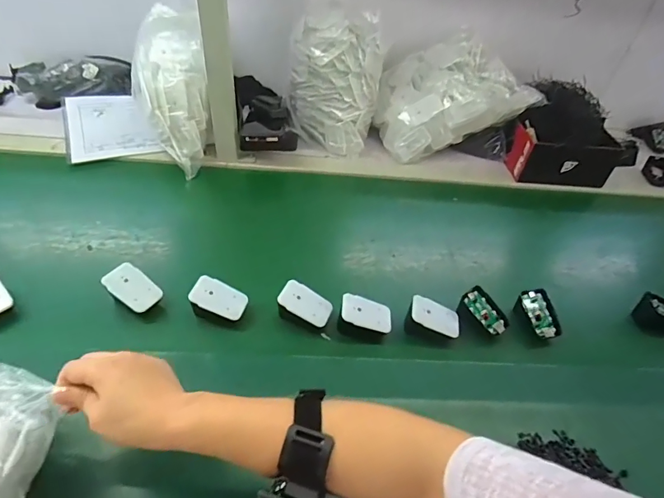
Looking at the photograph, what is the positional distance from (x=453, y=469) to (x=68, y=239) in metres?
0.599

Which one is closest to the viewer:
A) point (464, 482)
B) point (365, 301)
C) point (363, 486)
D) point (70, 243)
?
point (464, 482)

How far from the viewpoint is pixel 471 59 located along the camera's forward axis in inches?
31.90

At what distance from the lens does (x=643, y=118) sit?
0.945 m

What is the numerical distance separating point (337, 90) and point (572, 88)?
463mm

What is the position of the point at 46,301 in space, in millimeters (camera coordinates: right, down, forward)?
(-375, 69, 553)

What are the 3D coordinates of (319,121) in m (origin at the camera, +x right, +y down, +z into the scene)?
(-0.024, -0.247, 0.813)

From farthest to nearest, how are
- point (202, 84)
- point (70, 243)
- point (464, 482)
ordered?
point (202, 84) > point (70, 243) > point (464, 482)

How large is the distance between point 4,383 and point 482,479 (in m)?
0.394

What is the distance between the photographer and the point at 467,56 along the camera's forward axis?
31.97 inches

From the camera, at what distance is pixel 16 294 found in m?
0.550

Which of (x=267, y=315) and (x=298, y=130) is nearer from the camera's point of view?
(x=267, y=315)

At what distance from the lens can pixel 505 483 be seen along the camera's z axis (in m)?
0.250

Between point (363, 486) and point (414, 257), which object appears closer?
point (363, 486)

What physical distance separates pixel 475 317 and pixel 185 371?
14.97 inches

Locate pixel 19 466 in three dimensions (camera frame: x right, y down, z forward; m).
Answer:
(-0.254, 0.177, 0.341)

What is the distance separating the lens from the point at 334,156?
2.732 ft

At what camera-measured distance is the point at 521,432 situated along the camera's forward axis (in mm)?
478

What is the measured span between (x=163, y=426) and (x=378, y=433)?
0.160 meters

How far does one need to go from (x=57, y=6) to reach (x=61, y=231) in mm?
603

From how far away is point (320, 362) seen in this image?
21.38 inches

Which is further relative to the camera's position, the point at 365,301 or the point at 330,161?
the point at 330,161

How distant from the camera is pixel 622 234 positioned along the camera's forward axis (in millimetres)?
829
